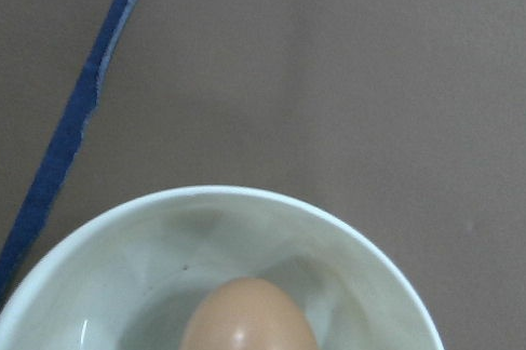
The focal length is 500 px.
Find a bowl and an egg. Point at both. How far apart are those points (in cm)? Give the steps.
Bowl: pixel (106, 305), depth ≈ 16.7 cm
Egg: pixel (247, 328), depth ≈ 14.8 cm
Gap in the image plane ≈ 4.6 cm
Depth gap = 16.7 − 14.8 = 1.9 cm
Straight-line distance = √(gap in the image plane² + depth gap²) = √(4.6² + 1.9²) = 5.0 cm
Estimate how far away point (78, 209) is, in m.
0.17
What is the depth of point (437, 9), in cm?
18.2
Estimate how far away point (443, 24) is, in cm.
18.2
